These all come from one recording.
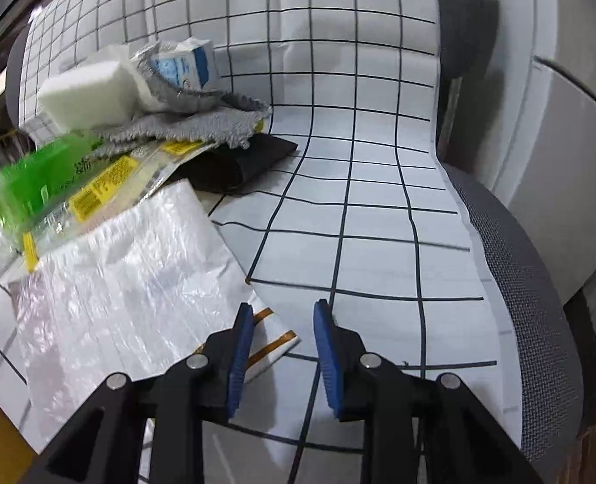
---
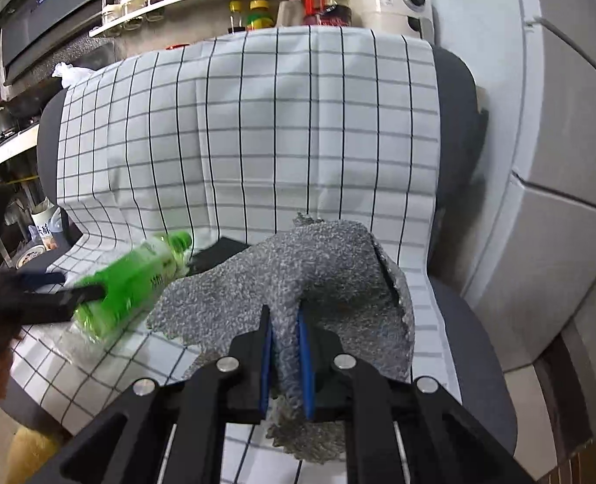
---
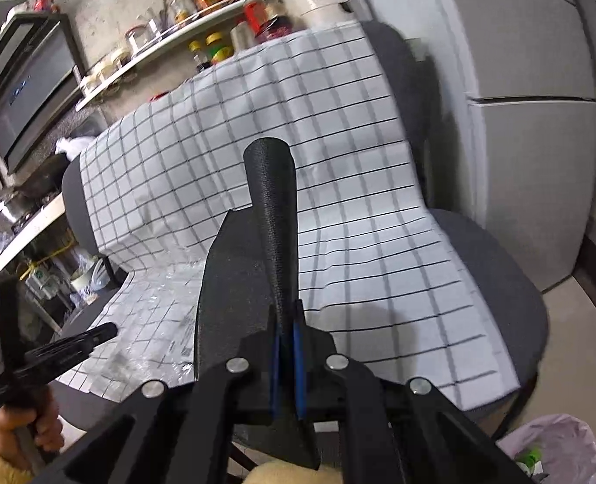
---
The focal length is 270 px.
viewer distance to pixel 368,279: 12.5 inches
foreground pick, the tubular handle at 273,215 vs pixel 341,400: pixel 341,400
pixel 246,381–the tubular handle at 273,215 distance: 2.7 inches
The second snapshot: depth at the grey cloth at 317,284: 4.6 inches
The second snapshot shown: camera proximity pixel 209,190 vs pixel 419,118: pixel 419,118
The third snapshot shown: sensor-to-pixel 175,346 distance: 12.1 inches
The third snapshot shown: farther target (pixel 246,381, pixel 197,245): pixel 197,245
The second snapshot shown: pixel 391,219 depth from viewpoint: 14.4 inches
